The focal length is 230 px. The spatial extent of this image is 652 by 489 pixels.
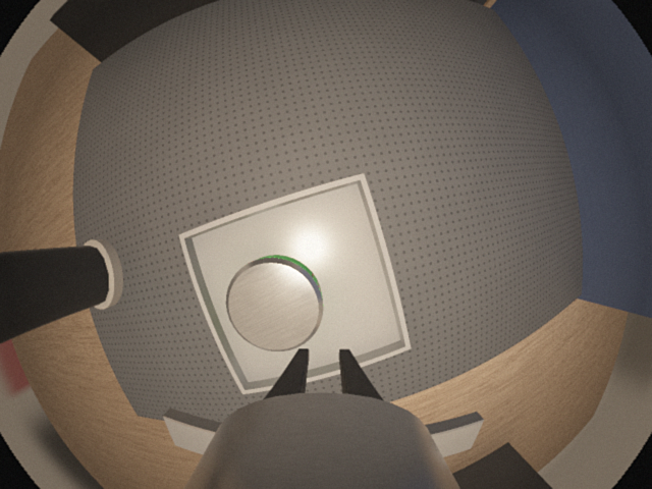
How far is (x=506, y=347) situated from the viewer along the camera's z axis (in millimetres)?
242

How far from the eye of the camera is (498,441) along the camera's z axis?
1095 millimetres

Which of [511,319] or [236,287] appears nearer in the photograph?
[236,287]

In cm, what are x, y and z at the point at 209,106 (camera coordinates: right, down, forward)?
(-13.2, -15.6, 21.0)

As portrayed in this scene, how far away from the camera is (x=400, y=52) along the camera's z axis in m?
0.22

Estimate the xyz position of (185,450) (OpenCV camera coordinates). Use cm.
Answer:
(-97.0, 142.9, 95.5)

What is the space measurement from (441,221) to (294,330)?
0.600ft

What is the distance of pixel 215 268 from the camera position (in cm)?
21.5

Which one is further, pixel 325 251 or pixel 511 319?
pixel 511 319

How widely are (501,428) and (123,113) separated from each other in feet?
8.35

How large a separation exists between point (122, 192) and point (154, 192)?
0.06m

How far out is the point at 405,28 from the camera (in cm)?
21.7

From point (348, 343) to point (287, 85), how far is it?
11.23 inches

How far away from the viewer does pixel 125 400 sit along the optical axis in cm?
92.0

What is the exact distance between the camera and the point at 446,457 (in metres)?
1.06

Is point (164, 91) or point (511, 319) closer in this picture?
point (164, 91)

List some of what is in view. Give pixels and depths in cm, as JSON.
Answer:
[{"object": "tray", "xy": [334, 257], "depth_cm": 22.1}, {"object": "can", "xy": [275, 303], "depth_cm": 18.4}]

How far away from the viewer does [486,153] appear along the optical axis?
0.23 m
